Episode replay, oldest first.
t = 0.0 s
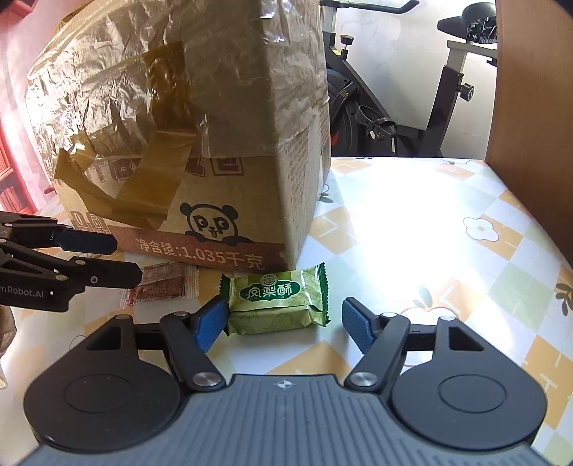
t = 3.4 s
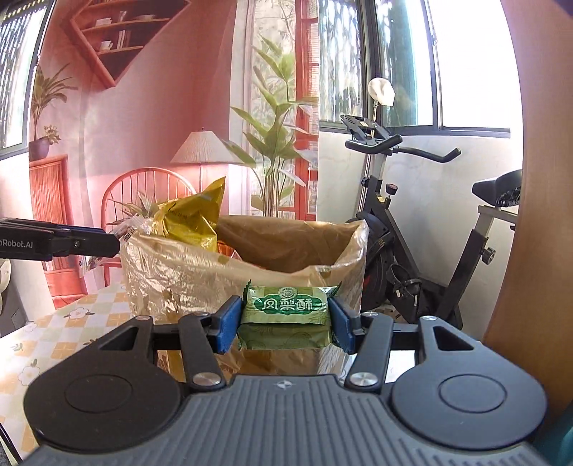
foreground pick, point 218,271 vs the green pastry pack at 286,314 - The green pastry pack at 286,314
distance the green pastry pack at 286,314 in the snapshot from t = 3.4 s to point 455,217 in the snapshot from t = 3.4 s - 1181 mm
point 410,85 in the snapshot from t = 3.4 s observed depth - 1333 mm
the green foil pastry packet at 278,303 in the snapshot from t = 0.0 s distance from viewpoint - 145 mm
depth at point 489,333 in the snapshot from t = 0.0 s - 130 mm
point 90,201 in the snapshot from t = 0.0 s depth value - 112 mm
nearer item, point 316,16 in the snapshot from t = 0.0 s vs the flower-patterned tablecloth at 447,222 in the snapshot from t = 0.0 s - Point 316,16 in the snapshot from t = 0.0 s
